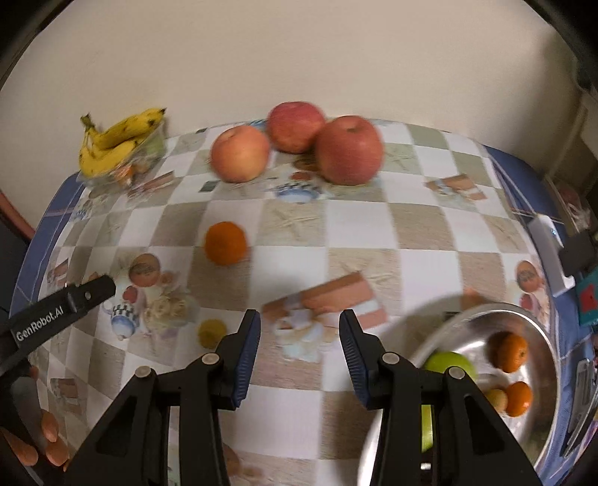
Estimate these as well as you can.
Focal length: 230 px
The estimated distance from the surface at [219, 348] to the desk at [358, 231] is 0.169m.
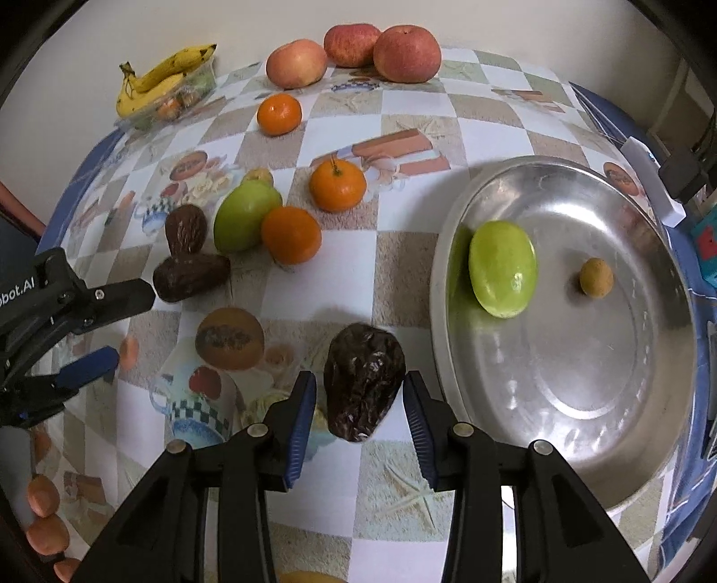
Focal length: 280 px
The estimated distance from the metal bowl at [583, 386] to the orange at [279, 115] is 0.302m.
